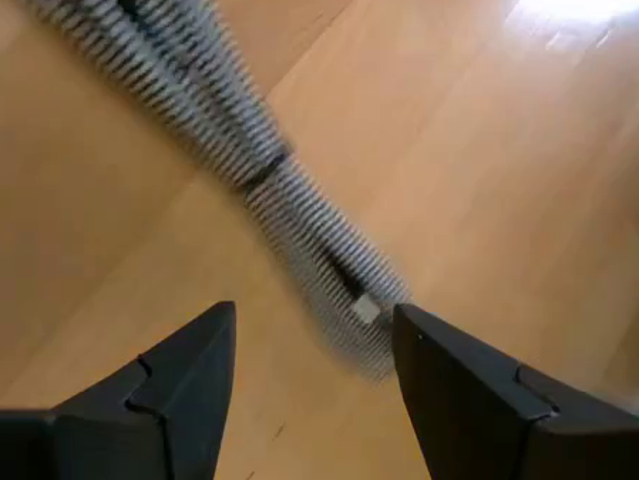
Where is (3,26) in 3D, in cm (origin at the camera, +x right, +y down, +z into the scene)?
(-6.8, -4.6, 9.2)

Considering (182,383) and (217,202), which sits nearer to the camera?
(182,383)

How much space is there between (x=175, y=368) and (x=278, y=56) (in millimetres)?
96

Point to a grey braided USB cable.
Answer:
(225, 140)

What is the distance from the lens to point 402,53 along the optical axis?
0.517 ft

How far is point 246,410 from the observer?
0.14 meters

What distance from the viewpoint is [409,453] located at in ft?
0.61

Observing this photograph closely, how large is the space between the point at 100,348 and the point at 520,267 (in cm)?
17.5

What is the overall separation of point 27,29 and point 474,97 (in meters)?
0.15

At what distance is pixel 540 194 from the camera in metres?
0.21

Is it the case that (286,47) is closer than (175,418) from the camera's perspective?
No

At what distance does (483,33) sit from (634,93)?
0.12 meters

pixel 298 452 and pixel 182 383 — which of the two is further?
pixel 298 452

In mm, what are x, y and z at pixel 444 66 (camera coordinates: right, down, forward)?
(44, -62, 170)

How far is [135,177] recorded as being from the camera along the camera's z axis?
0.11 m

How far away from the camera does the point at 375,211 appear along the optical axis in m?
0.16

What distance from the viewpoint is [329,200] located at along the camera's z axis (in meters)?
0.15

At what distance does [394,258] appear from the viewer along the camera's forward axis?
0.17 metres
